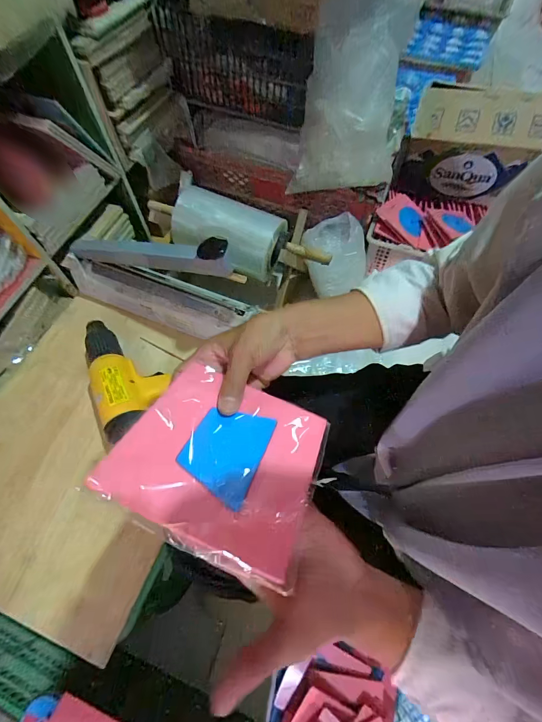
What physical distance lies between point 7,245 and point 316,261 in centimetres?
66.5

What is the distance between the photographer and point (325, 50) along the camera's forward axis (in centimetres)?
66.3

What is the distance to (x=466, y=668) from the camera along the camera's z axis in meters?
0.224

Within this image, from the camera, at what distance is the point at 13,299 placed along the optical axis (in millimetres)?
649

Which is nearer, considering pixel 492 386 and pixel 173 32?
pixel 492 386

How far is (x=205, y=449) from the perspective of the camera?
24.9cm

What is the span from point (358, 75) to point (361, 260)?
0.377 m

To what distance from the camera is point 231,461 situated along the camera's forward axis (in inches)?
9.71

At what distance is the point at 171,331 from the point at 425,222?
2.784 ft

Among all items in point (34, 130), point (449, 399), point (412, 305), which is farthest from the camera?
point (34, 130)

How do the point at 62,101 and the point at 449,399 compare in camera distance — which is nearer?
the point at 449,399

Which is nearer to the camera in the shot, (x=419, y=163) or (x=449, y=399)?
(x=449, y=399)

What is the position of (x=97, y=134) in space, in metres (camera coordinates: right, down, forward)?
(-0.359, -0.470, 0.682)

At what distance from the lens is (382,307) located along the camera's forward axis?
354mm

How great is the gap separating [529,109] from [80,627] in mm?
1471

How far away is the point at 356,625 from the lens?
0.230 m

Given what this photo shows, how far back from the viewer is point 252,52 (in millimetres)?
729

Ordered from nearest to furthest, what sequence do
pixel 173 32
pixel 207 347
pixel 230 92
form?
pixel 207 347 → pixel 173 32 → pixel 230 92

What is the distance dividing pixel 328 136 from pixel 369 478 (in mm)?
711

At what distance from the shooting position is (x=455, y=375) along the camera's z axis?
0.246 metres

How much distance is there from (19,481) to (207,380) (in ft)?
1.458

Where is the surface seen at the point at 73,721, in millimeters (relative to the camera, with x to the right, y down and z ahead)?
(-237, 433, 395)

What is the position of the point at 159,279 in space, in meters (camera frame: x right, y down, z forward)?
(-0.207, -0.152, 0.611)
